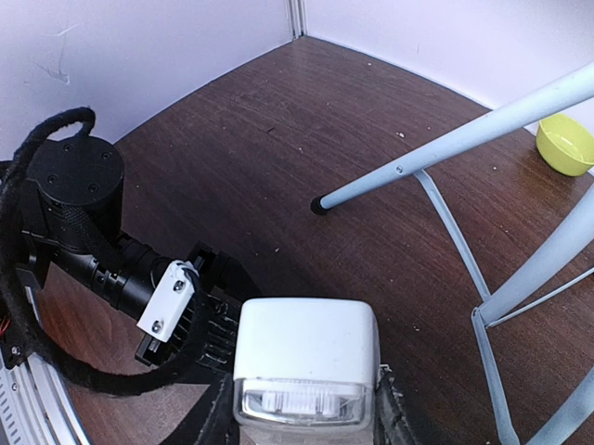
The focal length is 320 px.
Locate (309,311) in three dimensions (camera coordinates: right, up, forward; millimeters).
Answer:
(2, -25, 85)

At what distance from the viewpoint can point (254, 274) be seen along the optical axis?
31.1 centimetres

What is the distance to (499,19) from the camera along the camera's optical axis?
35.1 cm

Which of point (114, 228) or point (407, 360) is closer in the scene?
point (114, 228)

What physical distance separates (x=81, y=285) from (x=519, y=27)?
2.319 ft

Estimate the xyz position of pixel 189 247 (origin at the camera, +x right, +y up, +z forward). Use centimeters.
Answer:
(-12.4, -3.0, 33.6)

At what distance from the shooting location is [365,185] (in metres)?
0.242

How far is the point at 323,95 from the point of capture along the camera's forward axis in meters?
0.478

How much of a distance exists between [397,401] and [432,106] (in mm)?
478

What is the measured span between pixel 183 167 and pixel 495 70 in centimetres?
51.6

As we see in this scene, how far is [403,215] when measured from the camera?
1.103 ft

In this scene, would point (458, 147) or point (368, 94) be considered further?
point (368, 94)

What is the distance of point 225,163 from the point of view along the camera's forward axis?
406mm

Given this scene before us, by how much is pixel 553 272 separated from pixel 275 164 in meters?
0.330

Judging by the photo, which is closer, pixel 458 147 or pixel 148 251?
pixel 458 147

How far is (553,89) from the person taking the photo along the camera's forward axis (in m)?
0.092

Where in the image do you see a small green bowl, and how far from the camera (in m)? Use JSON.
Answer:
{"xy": [566, 145], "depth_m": 0.357}

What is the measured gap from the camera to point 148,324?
0.479 ft
